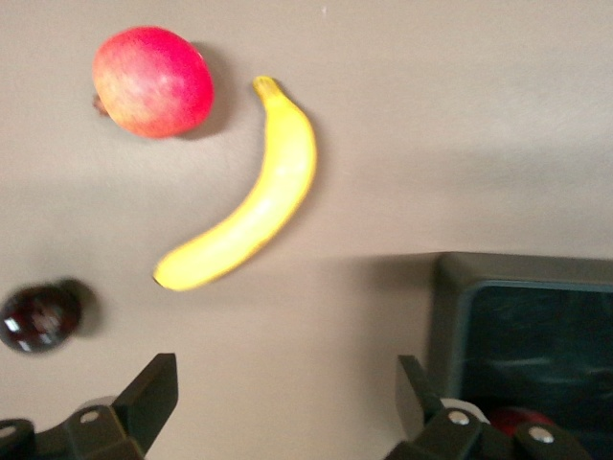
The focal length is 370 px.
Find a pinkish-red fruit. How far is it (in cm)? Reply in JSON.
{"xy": [151, 77], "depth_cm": 23.7}
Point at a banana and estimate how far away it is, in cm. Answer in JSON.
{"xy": [222, 248], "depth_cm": 28.8}
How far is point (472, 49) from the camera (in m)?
0.276
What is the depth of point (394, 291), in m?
0.319
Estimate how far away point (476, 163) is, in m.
0.292
